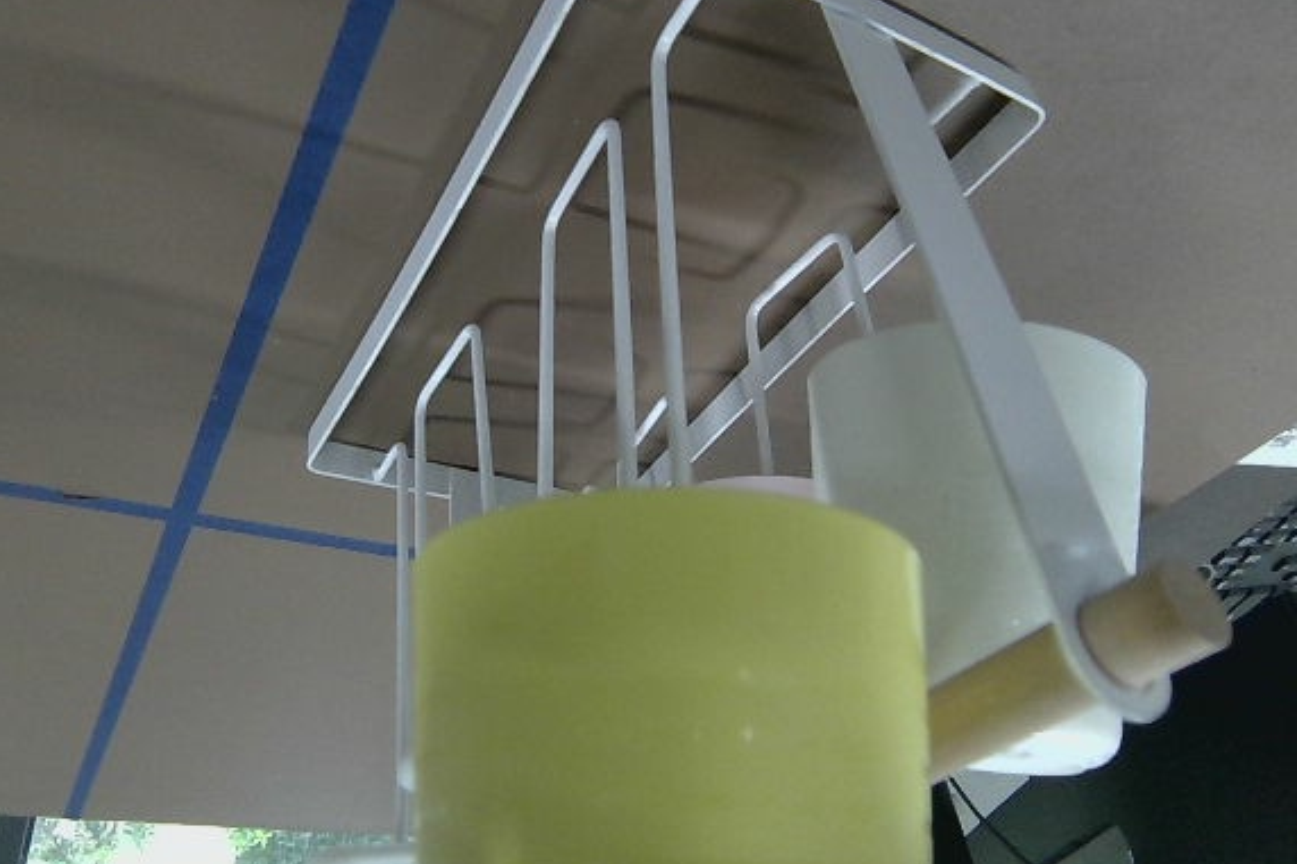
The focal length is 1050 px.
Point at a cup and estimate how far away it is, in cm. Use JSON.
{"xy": [670, 679], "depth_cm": 10.1}
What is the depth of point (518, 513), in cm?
11.2
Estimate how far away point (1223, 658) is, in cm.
51.0
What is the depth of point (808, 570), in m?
0.11
